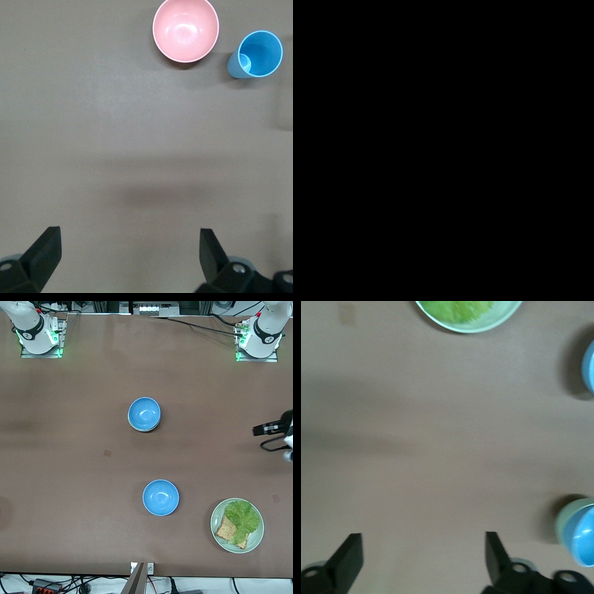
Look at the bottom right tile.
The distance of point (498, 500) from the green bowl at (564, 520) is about 5.6 inches.
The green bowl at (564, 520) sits 19.8 inches from the camera.
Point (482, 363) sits 16.5 inches from the camera.
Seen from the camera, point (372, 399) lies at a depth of 16.2 inches.
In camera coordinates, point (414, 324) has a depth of 15.0 inches.
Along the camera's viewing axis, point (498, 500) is 20.5 inches out.
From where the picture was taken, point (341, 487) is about 18.1 inches away.
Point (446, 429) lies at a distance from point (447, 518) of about 7.9 inches.
